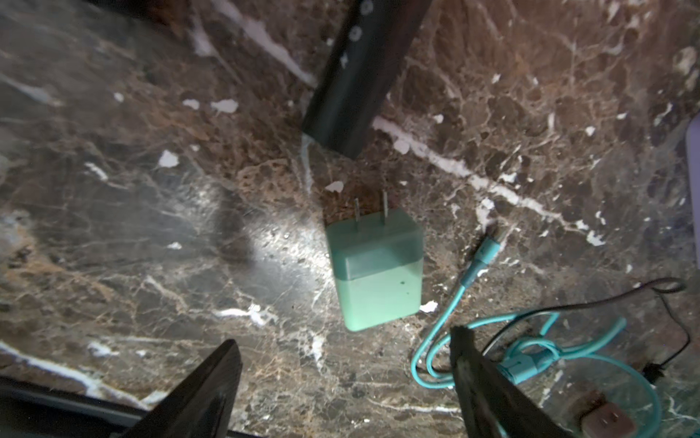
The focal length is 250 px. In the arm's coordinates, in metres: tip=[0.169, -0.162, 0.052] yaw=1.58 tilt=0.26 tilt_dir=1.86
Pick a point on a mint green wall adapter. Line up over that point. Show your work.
Mint green wall adapter: pixel (374, 273)
Going straight down, the gripper lands at: (324, 279)
Error right in the image ≈ 0.018 m
Error up in the image ≈ 0.020 m
Image right, in the arm's axes = (cos(yaw), sin(yaw)) = (cos(1.58), sin(1.58)) = (-0.009, 1.000)
Image up, in the arm's axes = (-sin(yaw), cos(yaw)) = (-1.000, -0.009)
Move = error right * image right + error up * image up = 0.018 * (-0.009, 1.000) + 0.020 * (-1.000, -0.009) = (-0.020, 0.018) m
New position = tip + move = (0.169, -0.162) + (-0.020, 0.018) = (0.149, -0.144) m
Distance to move = sqrt((-0.020)^2 + 0.018^2) = 0.027 m
Lined up already (within 0.02 m)? 0.027 >= 0.02, so no
